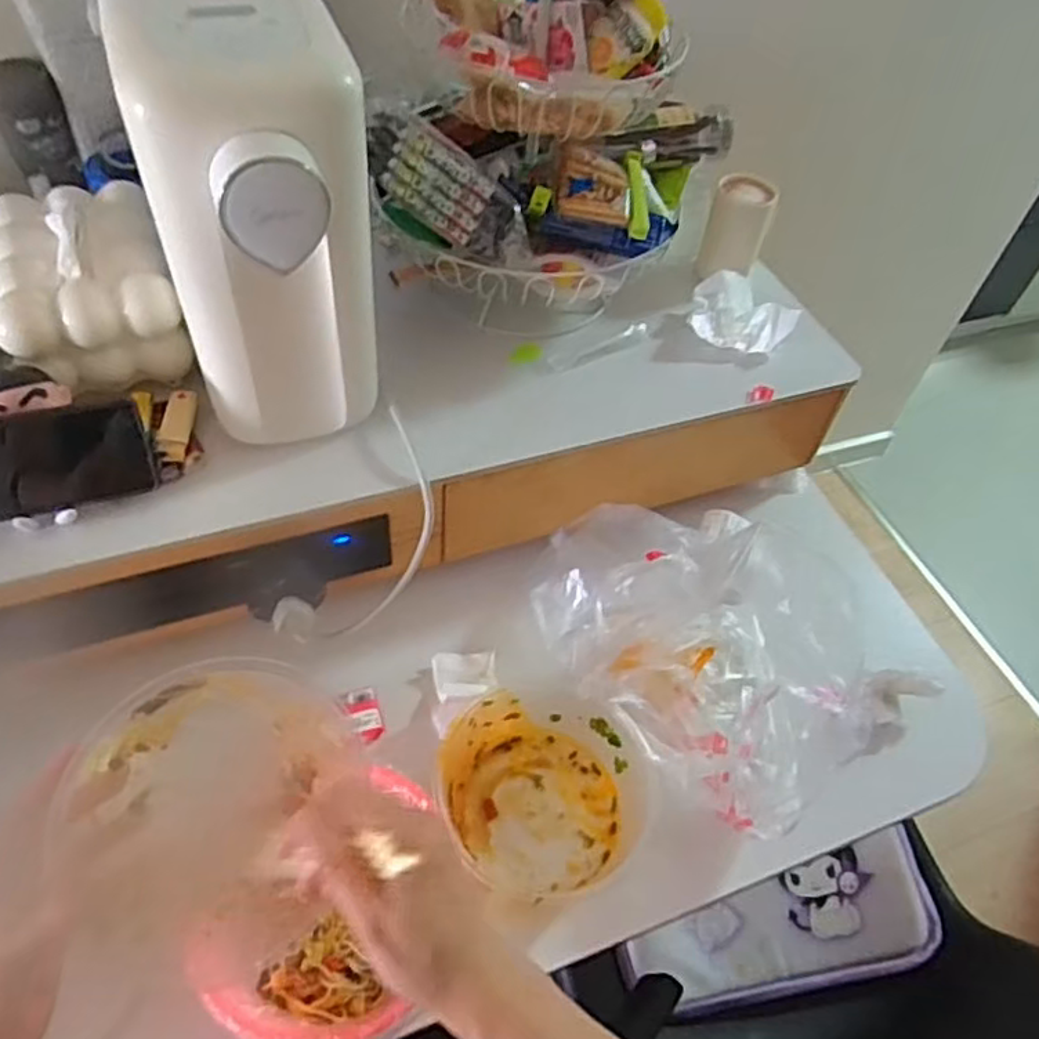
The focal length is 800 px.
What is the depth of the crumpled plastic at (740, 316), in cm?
82.1
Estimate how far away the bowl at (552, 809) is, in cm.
65.0
